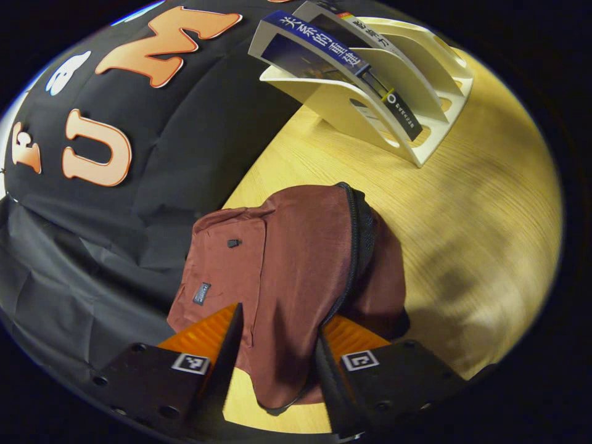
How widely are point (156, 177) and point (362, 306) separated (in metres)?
0.667

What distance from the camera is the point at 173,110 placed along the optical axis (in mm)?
378

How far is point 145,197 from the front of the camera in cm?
54.0

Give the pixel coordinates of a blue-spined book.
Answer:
(328, 49)

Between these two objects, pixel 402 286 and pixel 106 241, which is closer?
pixel 402 286

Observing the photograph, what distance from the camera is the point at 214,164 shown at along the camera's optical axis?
57.0 cm

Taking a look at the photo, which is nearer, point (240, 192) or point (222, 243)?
point (222, 243)

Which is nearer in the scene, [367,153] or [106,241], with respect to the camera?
[367,153]

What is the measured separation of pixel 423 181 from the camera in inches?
7.64

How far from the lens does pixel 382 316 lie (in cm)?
14.3

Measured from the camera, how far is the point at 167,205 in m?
0.605

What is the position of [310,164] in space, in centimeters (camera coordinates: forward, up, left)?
(37.7, 12.9, -3.1)

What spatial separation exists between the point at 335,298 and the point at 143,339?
2.510ft

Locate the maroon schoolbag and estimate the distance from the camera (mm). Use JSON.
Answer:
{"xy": [297, 259], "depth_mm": 153}

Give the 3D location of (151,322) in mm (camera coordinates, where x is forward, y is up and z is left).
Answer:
(460, -401, 483)

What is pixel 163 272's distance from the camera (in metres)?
0.623

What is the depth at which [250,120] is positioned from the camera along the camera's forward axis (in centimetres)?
51.0

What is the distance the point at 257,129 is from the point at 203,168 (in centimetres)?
22.3

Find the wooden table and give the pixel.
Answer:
(476, 234)

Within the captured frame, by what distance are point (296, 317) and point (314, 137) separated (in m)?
0.405

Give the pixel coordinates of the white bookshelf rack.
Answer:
(427,105)
